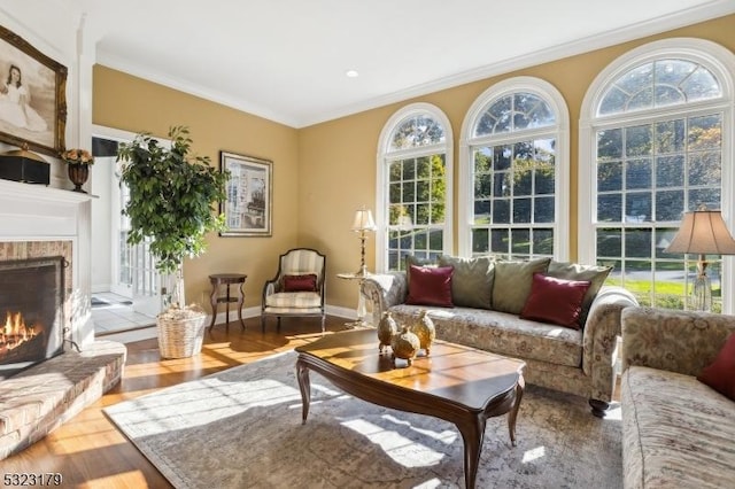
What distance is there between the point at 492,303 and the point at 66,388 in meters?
3.21

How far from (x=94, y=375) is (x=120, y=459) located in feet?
2.80

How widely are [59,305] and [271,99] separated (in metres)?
3.27

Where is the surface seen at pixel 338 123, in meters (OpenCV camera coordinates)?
(-0.41, -1.70, 5.24)

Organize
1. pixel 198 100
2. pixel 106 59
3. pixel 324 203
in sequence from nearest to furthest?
pixel 106 59 < pixel 198 100 < pixel 324 203

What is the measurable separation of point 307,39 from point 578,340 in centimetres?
328

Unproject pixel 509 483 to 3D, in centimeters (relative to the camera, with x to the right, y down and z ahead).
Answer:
(67, 113, 175)

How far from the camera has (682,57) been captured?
3018 mm

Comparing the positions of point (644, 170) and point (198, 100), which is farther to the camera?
point (198, 100)

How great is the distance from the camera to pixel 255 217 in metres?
5.11

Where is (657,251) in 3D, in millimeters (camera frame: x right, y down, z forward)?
(2441, 63, 3137)

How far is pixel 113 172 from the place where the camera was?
21.5ft

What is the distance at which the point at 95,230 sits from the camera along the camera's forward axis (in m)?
6.63

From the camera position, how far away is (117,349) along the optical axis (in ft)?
9.70

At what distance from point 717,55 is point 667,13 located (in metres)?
0.49

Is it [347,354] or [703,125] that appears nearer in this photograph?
[347,354]

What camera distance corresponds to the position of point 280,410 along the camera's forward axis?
2461 mm

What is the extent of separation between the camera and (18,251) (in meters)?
2.44

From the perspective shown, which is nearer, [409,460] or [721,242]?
[409,460]

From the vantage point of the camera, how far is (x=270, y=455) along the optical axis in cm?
196

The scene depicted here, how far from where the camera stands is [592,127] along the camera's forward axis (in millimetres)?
3379

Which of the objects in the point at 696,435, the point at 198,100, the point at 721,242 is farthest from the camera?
the point at 198,100

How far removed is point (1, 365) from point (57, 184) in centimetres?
129
